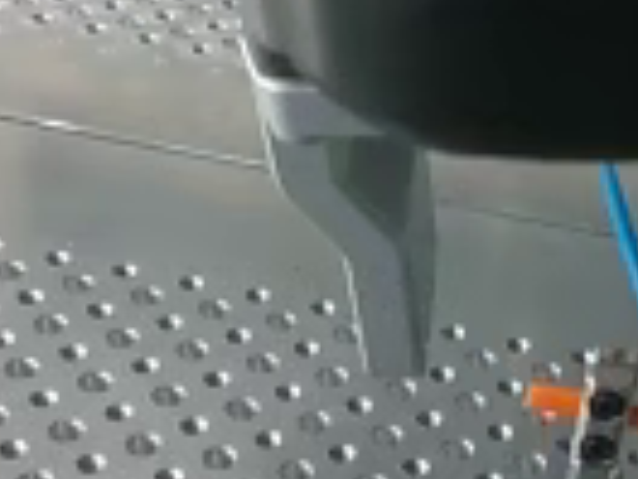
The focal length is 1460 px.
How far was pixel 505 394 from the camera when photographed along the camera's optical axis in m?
0.42

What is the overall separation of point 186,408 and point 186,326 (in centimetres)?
3.5

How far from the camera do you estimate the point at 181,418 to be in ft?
1.32

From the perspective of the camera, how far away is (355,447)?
0.40 metres

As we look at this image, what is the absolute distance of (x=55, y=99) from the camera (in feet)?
1.75

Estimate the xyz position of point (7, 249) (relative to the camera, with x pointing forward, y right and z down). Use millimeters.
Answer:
(462, -91, 3)

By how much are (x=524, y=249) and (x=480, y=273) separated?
0.02 metres

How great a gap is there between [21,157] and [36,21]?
0.10 metres

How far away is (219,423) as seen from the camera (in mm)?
403

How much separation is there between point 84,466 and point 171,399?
3.3 cm

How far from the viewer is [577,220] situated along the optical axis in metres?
0.49

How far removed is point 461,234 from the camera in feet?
1.58

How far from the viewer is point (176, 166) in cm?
50.4

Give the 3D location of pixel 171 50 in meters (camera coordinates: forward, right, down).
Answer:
(0.567, -0.054, -0.070)

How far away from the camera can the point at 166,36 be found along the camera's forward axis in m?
0.58

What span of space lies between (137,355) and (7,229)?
0.07 meters

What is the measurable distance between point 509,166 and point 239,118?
9.7 cm

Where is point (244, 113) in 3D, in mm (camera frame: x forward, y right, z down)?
(535, -26, -45)
